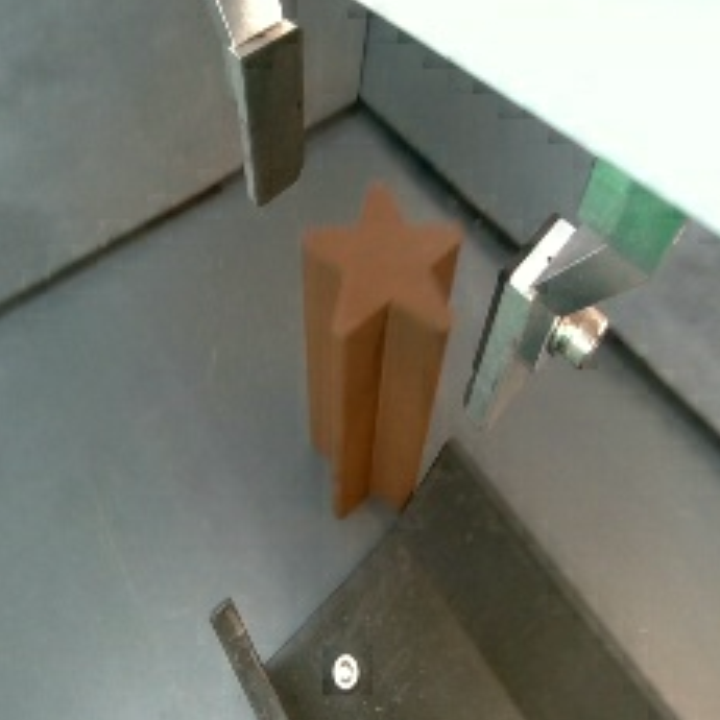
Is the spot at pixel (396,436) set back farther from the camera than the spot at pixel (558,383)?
No.
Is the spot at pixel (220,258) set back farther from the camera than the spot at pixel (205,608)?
Yes.
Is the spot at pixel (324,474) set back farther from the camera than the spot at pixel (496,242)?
No.
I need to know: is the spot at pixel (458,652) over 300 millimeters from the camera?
No.
